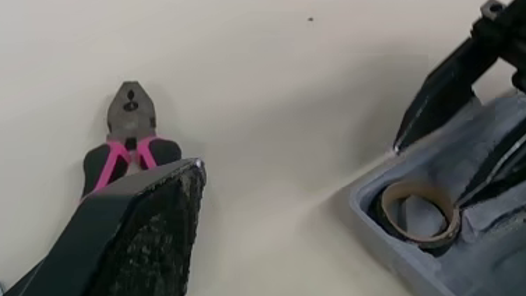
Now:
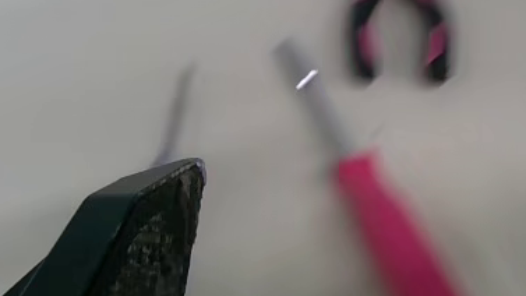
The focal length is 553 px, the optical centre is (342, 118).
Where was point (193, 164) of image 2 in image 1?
on the gripper
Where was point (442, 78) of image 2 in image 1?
out of view
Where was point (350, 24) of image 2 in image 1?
hidden
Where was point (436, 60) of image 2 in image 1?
hidden
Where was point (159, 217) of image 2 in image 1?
on the gripper
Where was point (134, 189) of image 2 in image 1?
on the gripper
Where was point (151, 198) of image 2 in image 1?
on the gripper
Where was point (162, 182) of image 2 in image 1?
on the gripper
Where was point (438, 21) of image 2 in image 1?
hidden
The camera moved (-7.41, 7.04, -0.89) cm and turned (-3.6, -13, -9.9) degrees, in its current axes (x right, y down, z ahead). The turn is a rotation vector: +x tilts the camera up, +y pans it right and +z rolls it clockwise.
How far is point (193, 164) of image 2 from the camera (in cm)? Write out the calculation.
In image 1: it moves with the camera, so can't triangulate
Depth by eye ≈ 10.0 cm
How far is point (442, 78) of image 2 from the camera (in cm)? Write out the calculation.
In image 1: out of view, so can't triangulate
Depth by eye ≈ 25.4 cm
